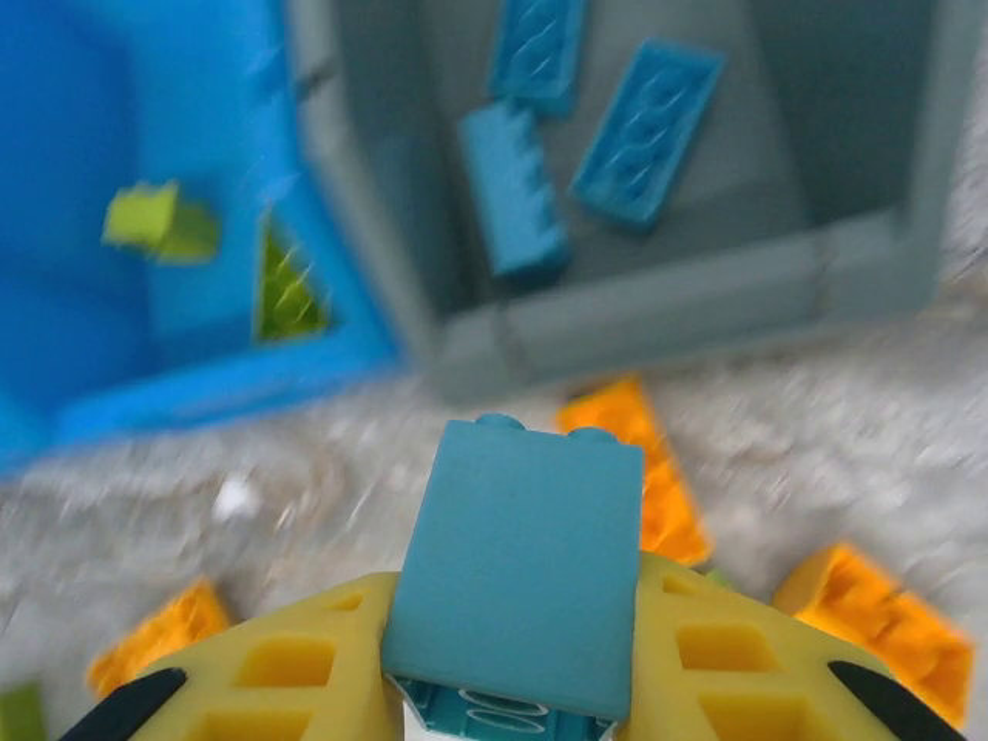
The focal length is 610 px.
more remote of the small light blue lego near (625, 173) and the lime green lego near (176, 232) = The lime green lego
camera range to the grey bin = 22.4 centimeters
distance the lime green lego near (176, 232) to the light blue brick near (513, 609) = 24.6 centimeters
the small light blue lego near (625, 173) aperture needed = 3.2 centimeters
